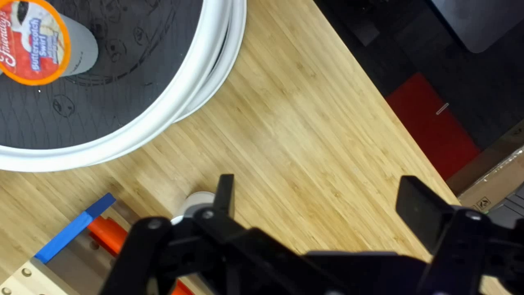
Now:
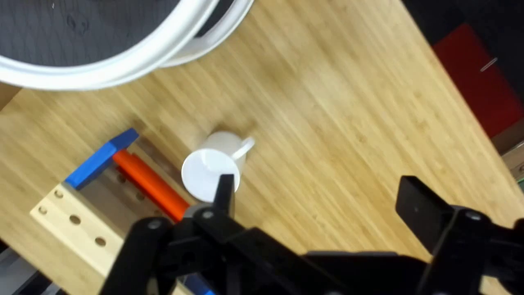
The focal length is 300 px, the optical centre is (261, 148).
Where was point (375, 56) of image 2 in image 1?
[344, 117]
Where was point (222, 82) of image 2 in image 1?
[201, 144]
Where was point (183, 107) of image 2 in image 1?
[161, 169]
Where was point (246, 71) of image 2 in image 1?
[224, 133]
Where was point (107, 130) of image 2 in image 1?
[82, 195]
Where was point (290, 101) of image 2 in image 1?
[268, 160]
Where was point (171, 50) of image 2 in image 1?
[157, 131]
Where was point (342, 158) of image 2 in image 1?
[319, 213]
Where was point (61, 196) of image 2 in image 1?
[29, 274]
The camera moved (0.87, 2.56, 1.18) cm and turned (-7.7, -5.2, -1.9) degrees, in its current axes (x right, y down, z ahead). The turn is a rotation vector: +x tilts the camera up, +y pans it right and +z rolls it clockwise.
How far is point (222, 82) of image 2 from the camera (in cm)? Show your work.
In image 1: (201, 144)
Lens distortion: small
Corrected for the turn = (201, 144) rotated by (7.7, 5.2, 1.9) degrees = (229, 102)
Shift in y = 102 - 82 = 20 px
Pixels from centre = 102 - 148 = -46 px
Depth = (focal length × move down - pixels from centre × move ahead) / shift = (300 × 2.56 - (-46) × 1.18) / 20 = (768 - (-54.28)) / 20 = 822.28 / 20 = 41.1 cm
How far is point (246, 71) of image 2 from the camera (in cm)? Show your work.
In image 1: (224, 133)
Lens distortion: small
Corrected for the turn = (224, 133) rotated by (7.7, 5.2, 1.9) degrees = (252, 92)
Shift in y = 92 - 71 = 21 px
Pixels from centre = 92 - 148 = -56 px
Depth = (focal length × move down - pixels from centre × move ahead) / shift = (300 × 2.56 - (-56) × 1.18) / 21 = (768 - (-66.08)) / 21 = 834.08 / 21 = 39.7 cm
